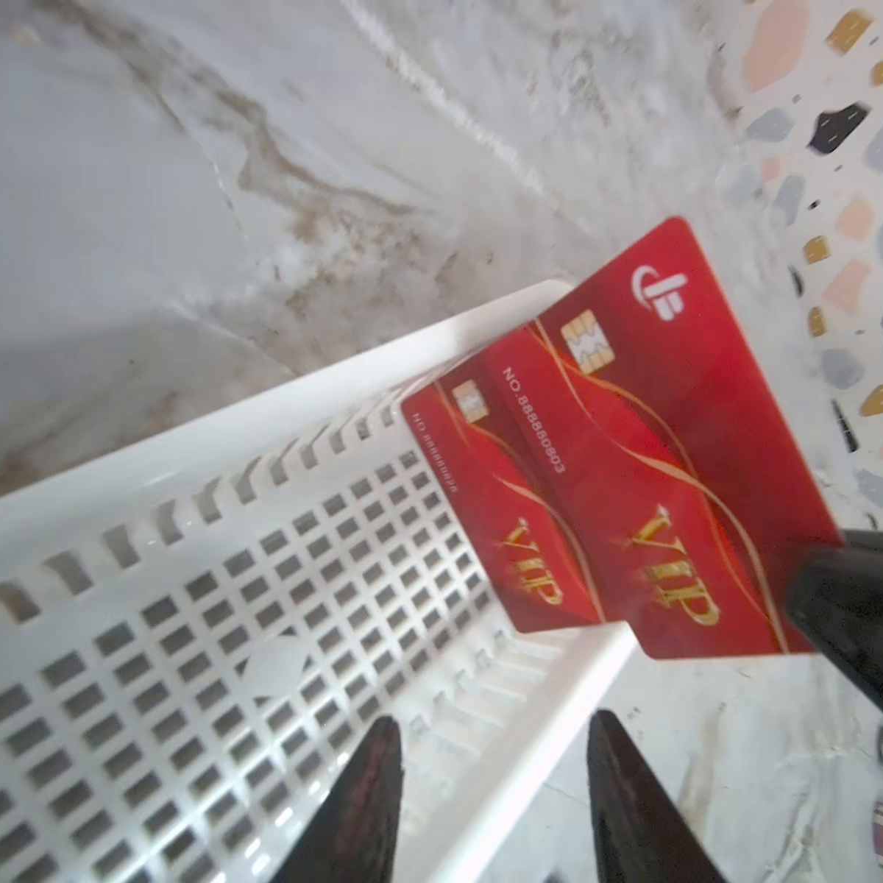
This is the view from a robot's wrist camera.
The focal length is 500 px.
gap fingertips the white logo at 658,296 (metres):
0.086
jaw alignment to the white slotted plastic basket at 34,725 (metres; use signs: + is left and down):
0.089, -0.002
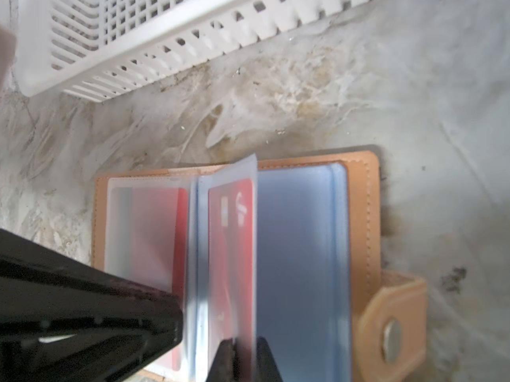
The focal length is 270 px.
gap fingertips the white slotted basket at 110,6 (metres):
0.215
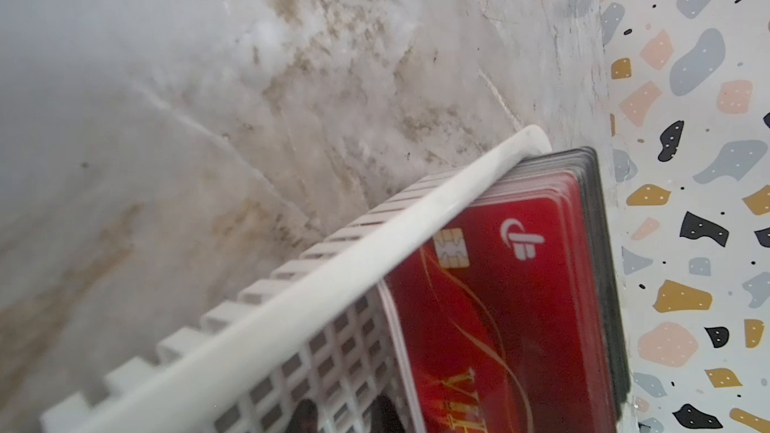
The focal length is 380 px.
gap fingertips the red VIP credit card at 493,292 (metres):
0.048
